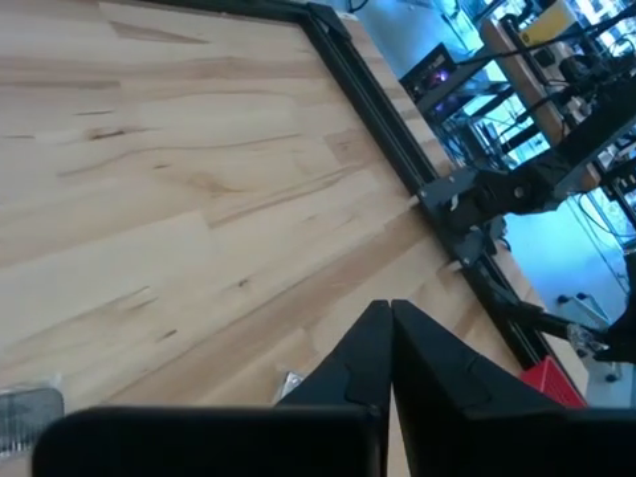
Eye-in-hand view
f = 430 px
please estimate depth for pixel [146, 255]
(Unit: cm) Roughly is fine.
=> 32 centimetres
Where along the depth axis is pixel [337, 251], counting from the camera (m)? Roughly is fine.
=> 0.45 metres
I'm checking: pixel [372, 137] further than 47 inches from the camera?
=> no
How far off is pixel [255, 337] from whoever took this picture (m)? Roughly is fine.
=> 0.35 metres
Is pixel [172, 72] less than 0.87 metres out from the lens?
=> yes
